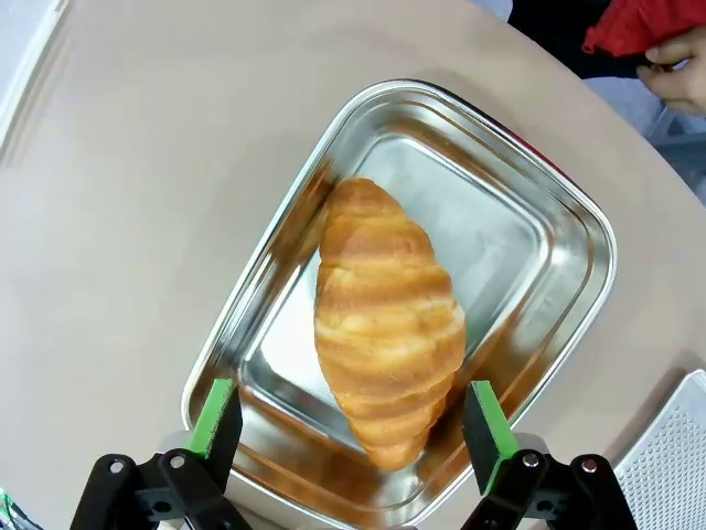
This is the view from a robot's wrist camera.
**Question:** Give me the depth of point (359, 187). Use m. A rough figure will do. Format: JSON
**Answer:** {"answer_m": 0.17}

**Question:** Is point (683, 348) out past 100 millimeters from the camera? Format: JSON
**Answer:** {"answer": true}

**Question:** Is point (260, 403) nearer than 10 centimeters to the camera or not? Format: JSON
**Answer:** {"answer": false}

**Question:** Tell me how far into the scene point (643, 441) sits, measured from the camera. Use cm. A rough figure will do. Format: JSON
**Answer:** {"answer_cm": 21}

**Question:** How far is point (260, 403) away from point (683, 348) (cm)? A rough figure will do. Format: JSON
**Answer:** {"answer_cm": 27}

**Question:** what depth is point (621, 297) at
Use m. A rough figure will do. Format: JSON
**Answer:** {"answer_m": 0.19}

